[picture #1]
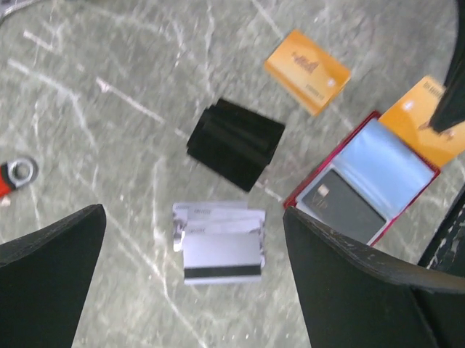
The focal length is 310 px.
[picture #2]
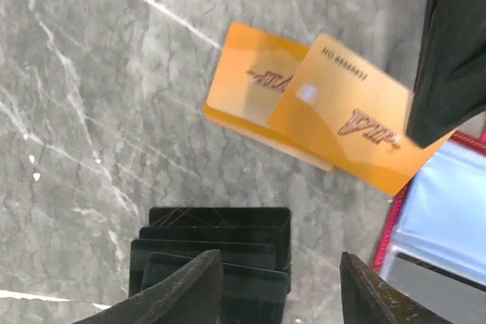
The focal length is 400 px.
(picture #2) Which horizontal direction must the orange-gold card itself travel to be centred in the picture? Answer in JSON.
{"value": "left"}

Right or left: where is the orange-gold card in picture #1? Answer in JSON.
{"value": "right"}

